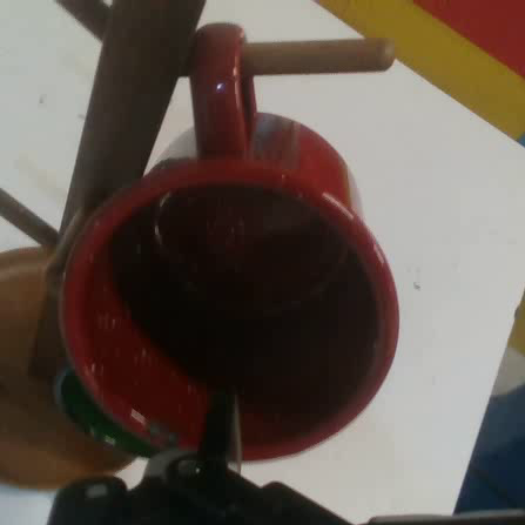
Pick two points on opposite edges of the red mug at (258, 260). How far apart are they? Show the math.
True size ≈ 11.5 cm
Edge pixels: (152, 443), (327, 142)
Apparent size = √((327 − 152)² + (443 − 142)²) = 348 px
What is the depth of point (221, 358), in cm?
28.5
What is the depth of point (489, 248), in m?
0.62
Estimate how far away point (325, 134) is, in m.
0.61
